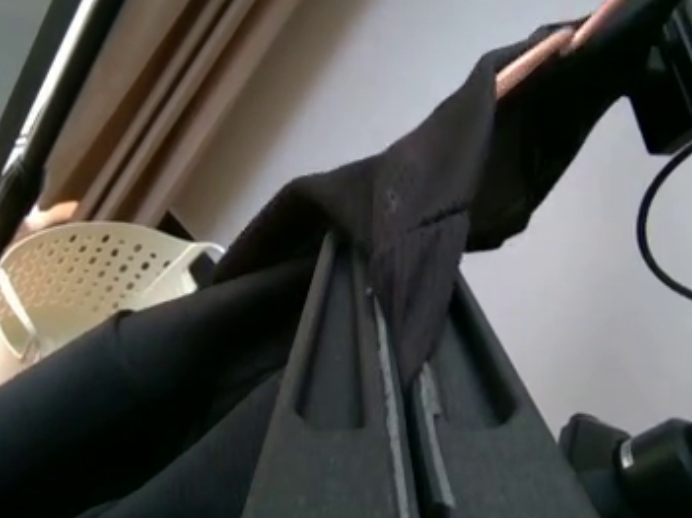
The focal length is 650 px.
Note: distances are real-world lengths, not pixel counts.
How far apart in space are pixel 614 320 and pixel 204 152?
3.145 feet

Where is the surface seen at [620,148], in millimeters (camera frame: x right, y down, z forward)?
(483, -196, 1135)

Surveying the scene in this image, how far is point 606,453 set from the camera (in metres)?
0.605

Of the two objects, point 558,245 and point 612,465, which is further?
point 558,245

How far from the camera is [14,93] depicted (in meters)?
1.163

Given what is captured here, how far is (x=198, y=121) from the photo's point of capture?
1340mm

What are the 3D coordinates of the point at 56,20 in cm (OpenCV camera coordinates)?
(-49.4, -40.8, 107.9)

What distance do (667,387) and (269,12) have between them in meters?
1.033

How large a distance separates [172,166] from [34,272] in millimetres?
371

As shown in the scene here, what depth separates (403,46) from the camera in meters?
1.236

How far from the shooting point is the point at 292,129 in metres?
1.382

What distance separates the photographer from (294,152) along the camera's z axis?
4.597ft

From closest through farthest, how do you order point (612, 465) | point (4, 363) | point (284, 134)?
point (612, 465) < point (4, 363) < point (284, 134)

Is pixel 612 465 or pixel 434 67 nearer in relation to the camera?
pixel 612 465

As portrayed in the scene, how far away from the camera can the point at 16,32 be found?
1095 mm

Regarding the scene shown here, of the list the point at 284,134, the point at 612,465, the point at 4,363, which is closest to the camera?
the point at 612,465

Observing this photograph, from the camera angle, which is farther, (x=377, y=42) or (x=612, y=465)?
(x=377, y=42)

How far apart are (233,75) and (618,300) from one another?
2.816ft

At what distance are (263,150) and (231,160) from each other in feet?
0.293

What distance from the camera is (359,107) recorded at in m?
1.307

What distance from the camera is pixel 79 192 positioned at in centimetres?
148.6

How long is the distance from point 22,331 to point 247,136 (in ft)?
2.181

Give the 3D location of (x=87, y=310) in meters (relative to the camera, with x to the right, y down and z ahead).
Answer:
(-0.542, 0.107, 1.332)
